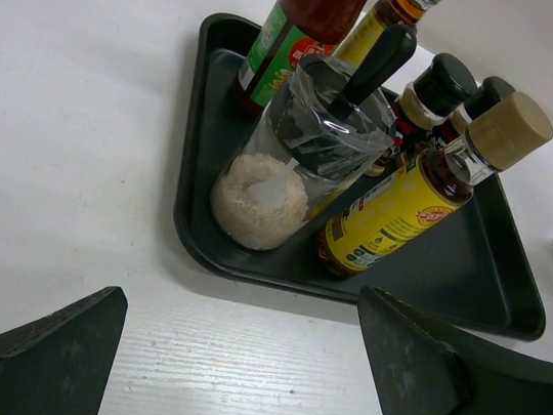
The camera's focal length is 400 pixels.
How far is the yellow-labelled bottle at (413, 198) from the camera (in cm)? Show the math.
Actual size ≈ 14.9 cm
Endpoints: (323, 263), (540, 108)
Size in the image = √((540 - 323)² + (263 - 108)²) = 267 px
Distance from the camera = focal length · actual size / size in the image = 400 · 14.9 / 267 = 22.3 cm
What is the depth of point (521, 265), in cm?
37.7
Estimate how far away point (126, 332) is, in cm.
20.8
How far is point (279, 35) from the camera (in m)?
0.265
